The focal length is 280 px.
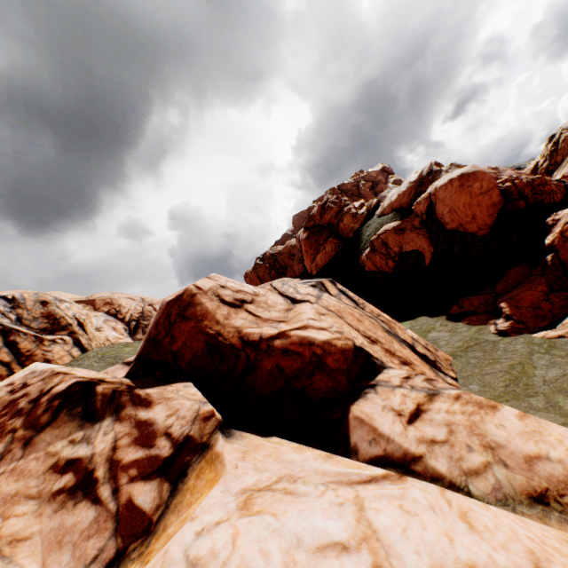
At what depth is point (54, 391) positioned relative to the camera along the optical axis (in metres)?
6.39

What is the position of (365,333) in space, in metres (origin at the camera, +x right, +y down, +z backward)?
(3.14, 1.90, -10.97)

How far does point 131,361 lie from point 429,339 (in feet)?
53.8

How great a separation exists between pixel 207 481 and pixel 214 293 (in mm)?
5714

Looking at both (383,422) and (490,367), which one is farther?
(490,367)

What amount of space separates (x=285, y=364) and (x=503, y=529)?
5471mm

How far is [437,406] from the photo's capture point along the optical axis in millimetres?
6914

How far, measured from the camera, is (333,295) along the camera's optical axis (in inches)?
519

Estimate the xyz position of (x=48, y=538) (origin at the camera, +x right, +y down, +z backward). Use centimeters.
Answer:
(-367, 396, -442)

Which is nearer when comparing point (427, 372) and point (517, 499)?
point (517, 499)

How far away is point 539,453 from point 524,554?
3830mm

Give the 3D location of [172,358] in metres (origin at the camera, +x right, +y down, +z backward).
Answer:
(-3.33, 2.24, -8.49)

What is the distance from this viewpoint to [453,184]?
21953 mm

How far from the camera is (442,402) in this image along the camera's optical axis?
700cm

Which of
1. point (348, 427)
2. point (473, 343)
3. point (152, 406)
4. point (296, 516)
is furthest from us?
point (473, 343)

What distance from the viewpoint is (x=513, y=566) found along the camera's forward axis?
103 inches

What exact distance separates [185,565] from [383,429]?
16.6 feet

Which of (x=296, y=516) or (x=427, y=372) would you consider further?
(x=427, y=372)

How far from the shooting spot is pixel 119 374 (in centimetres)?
883

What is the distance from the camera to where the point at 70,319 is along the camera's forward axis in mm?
45594

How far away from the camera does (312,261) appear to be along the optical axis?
150 ft

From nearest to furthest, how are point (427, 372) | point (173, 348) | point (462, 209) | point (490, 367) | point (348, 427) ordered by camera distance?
1. point (348, 427)
2. point (173, 348)
3. point (427, 372)
4. point (490, 367)
5. point (462, 209)

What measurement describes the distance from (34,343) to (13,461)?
43394 millimetres
